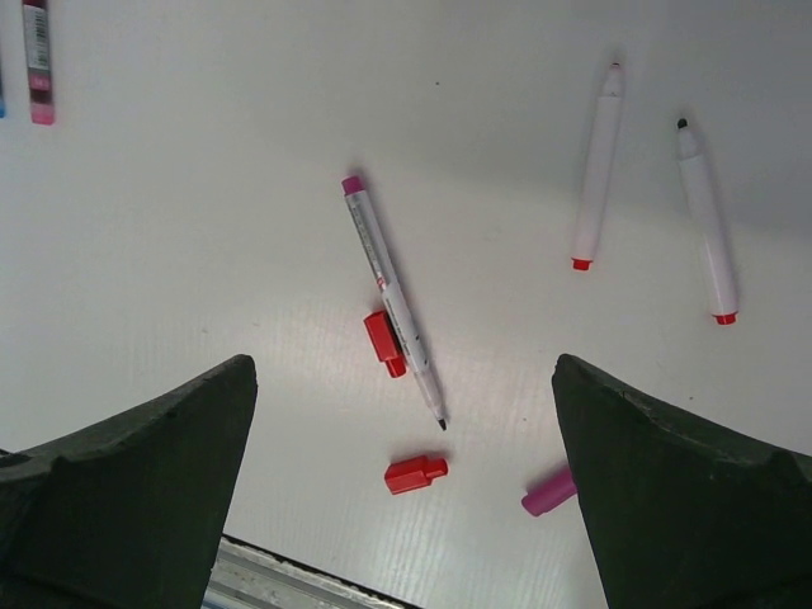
If the aim is to nudge the magenta cap at (x=556, y=489) so it ends up further from the red cap at (x=412, y=475), should the gripper contact the magenta cap at (x=556, y=489) on its left or right side from the camera's perspective?
a) right
b) left
-> b
Scanning the photo from the right edge inward, does the red cap at (x=412, y=475) show up later than the magenta cap at (x=556, y=489)?
a) yes
b) no
-> a
